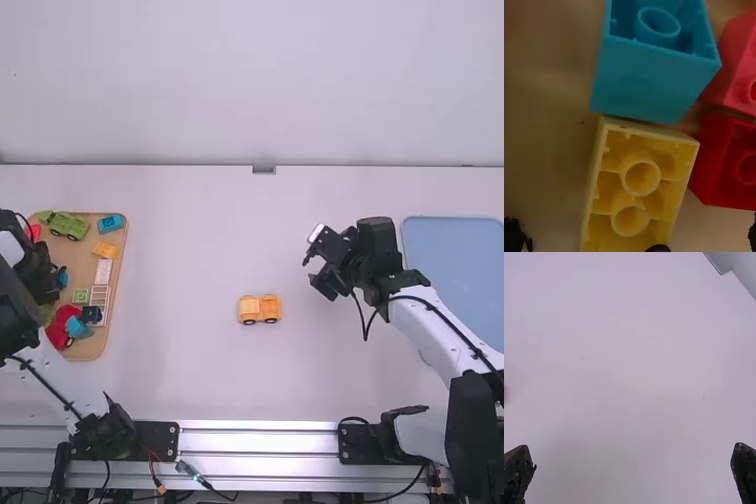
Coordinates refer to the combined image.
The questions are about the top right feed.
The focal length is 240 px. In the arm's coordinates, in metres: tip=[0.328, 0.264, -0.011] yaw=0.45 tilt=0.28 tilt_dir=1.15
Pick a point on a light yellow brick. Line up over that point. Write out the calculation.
Light yellow brick: pixel (636, 187)
Where the gripper would land: (632, 231)
Gap right in the image: about 0.000 m
Gap up in the image: about 0.022 m
Image right, in the arm's axes = (cos(yaw), sin(yaw)) = (cos(0.45), sin(0.45)) = (0.900, 0.435)
Image up, in the arm's axes = (-sin(yaw), cos(yaw)) = (-0.435, 0.900)
Move = gap right * image right + gap up * image up = 0.000 * (0.900, 0.435) + 0.022 * (-0.435, 0.900) = (-0.010, 0.020) m
Goal = tip + move = (0.328, 0.264) + (-0.010, 0.020) = (0.318, 0.284) m
Length of the move = sqrt((-0.010)^2 + 0.020^2) = 0.022 m
Already lined up (within 0.02 m)? 0.022 >= 0.02, so no
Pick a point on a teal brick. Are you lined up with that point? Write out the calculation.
Teal brick: pixel (642, 91)
Where the gripper would land: (632, 231)
Gap right in the image: about 0.000 m
Gap up in the image: about 0.055 m
Image right, in the arm's axes = (cos(yaw), sin(yaw)) = (cos(0.45), sin(0.45)) = (0.900, 0.435)
Image up, in the arm's axes = (-sin(yaw), cos(yaw)) = (-0.435, 0.900)
Move = gap right * image right + gap up * image up = 0.000 * (0.900, 0.435) + 0.055 * (-0.435, 0.900) = (-0.024, 0.050) m
Goal = tip + move = (0.328, 0.264) + (-0.024, 0.050) = (0.304, 0.314) m
Length of the move = sqrt((-0.024)^2 + 0.050^2) = 0.055 m
Lined up (within 0.02 m)? 0.055 >= 0.02, so no
